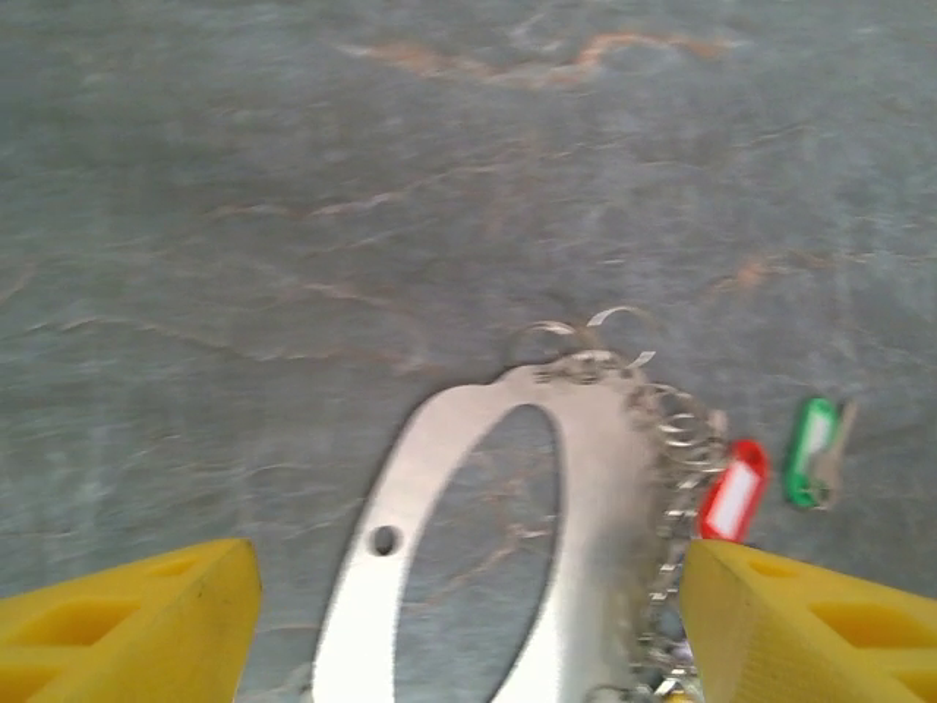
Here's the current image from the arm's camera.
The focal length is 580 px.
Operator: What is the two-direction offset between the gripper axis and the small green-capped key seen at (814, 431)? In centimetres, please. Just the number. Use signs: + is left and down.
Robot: (-15.3, 6.9)
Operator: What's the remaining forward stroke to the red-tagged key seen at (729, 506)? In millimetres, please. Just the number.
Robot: 111
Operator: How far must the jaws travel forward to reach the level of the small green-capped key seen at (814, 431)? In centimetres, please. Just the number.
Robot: 14.5
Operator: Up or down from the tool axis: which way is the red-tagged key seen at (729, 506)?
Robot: down
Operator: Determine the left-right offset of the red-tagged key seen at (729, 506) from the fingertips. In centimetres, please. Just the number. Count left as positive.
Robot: -10.4
